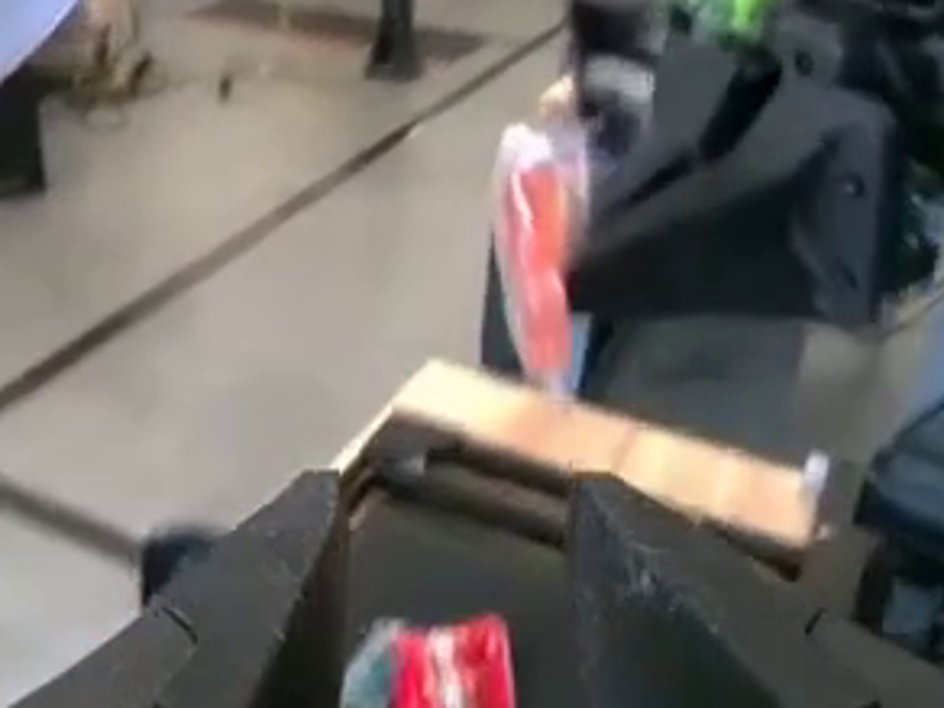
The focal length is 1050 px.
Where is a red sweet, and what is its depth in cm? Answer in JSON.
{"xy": [454, 674], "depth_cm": 61.7}
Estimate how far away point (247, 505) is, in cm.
211.0
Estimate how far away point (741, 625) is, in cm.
7.1
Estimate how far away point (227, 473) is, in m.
2.19
